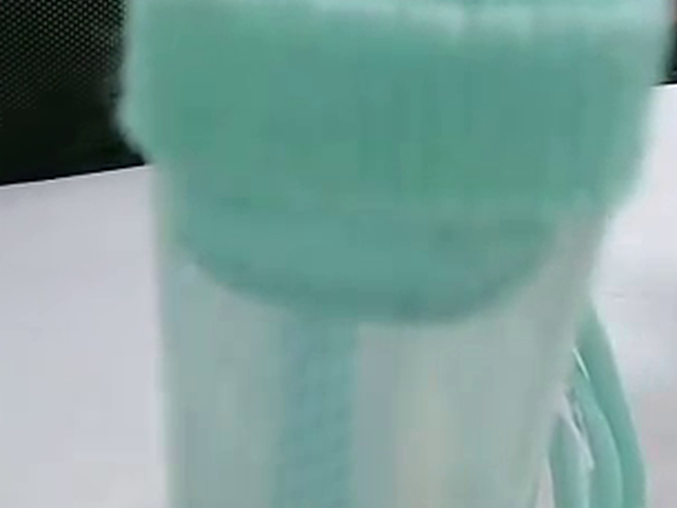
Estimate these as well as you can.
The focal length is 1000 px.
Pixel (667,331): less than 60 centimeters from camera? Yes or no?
Yes
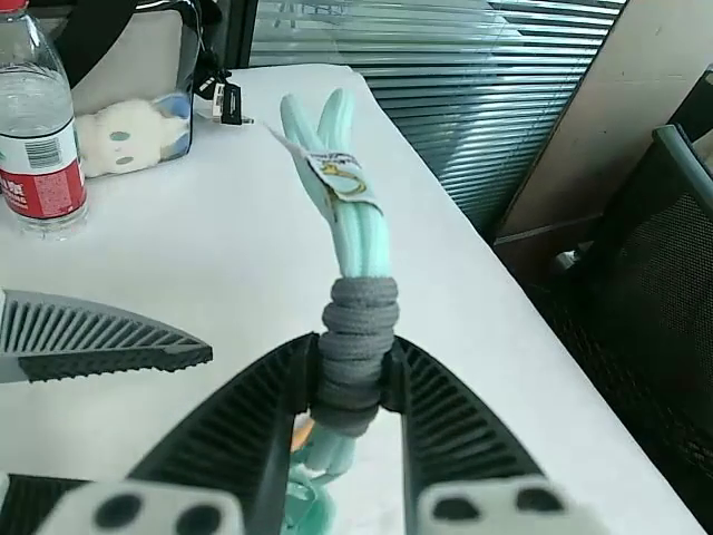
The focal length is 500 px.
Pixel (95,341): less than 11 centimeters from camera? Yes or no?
No
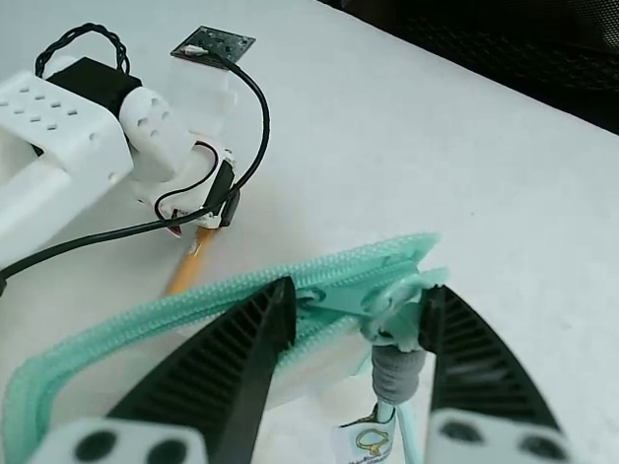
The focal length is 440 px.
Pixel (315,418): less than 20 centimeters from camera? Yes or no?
No
